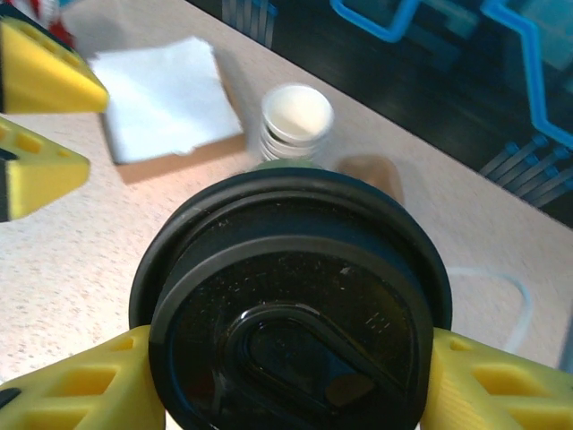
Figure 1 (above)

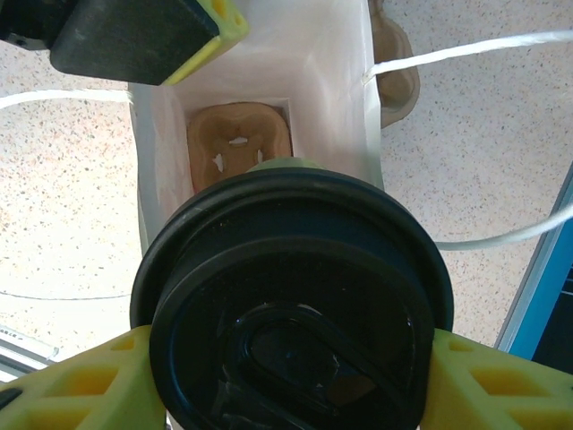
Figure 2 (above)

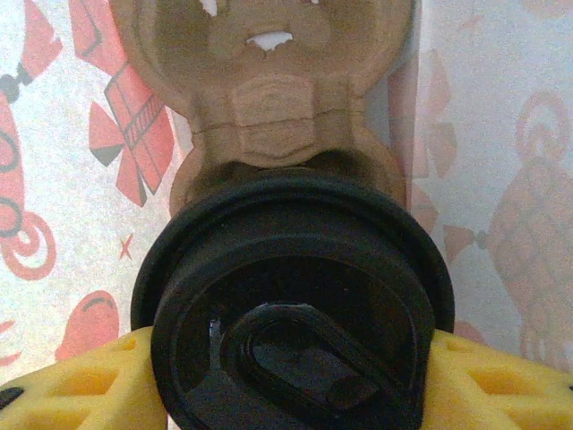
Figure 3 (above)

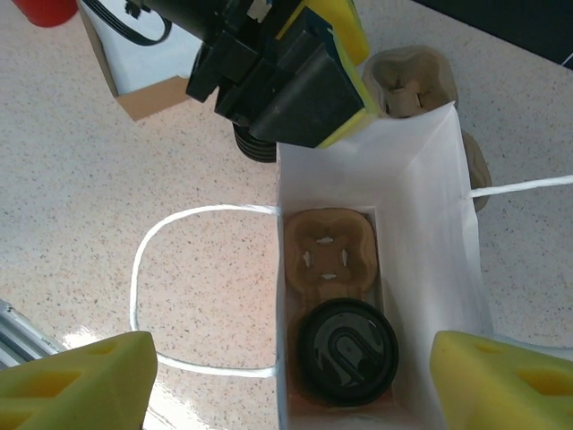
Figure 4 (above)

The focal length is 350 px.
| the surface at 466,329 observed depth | 19.7 cm |
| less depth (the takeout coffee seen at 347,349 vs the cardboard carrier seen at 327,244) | The takeout coffee |
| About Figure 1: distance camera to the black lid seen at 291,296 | 8.1 cm |
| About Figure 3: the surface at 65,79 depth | 9.7 cm |
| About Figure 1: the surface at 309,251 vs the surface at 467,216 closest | The surface at 309,251 |
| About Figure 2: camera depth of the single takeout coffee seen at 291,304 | 8.2 cm |
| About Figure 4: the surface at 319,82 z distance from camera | 15.6 cm |
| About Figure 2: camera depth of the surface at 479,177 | 45.2 cm |
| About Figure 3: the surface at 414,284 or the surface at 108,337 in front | The surface at 414,284 |
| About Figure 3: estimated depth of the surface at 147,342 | 8.3 cm |
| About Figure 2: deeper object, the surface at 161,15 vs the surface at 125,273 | The surface at 125,273 |
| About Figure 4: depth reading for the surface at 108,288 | 44.4 cm |
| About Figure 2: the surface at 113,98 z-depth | 39.2 cm |
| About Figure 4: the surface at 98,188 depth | 48.5 cm |
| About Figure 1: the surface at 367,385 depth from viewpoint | 8.7 cm |
